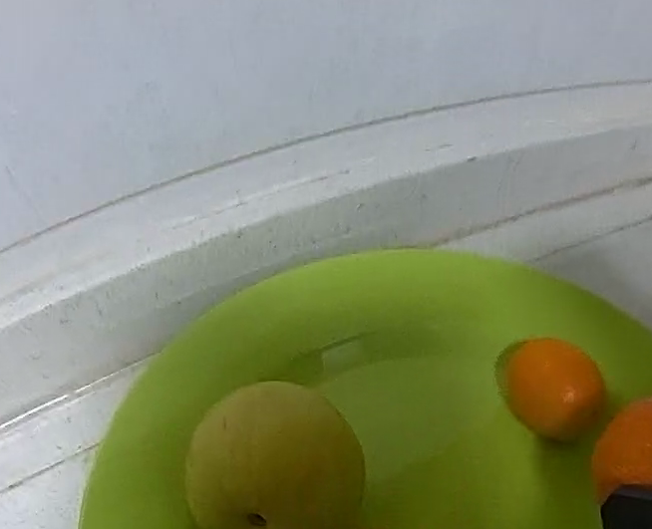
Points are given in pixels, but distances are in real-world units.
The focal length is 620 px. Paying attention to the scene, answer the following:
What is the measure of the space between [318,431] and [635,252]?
21.4cm

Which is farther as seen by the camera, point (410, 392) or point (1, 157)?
point (410, 392)

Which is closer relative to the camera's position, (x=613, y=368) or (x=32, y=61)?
(x=32, y=61)

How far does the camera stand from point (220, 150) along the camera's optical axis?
0.731 feet

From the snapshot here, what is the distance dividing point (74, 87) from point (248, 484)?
134 millimetres

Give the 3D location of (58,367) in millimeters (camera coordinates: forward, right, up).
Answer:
(216, -102, -34)

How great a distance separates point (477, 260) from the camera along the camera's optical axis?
0.799ft

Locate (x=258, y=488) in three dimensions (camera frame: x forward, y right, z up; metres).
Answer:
(0.143, -0.017, -0.055)

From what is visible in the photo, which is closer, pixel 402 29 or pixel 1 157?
pixel 1 157

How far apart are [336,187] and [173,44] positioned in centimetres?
8.7

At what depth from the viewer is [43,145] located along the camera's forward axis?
0.18m

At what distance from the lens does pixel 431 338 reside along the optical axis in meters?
0.23

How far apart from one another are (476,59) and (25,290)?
200 mm

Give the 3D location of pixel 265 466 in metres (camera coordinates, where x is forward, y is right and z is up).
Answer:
(0.145, -0.015, -0.049)

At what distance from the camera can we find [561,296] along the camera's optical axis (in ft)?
0.76

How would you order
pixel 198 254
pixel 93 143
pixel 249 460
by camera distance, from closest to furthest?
pixel 249 460 < pixel 93 143 < pixel 198 254

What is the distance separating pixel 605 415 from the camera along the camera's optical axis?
195 millimetres

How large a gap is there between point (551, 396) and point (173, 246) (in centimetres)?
14.1

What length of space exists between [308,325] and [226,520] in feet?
0.30

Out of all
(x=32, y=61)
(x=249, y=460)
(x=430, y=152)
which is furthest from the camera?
(x=430, y=152)

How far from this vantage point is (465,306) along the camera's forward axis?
9.14 inches

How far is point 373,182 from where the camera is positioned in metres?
0.25

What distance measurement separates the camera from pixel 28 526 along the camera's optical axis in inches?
7.14
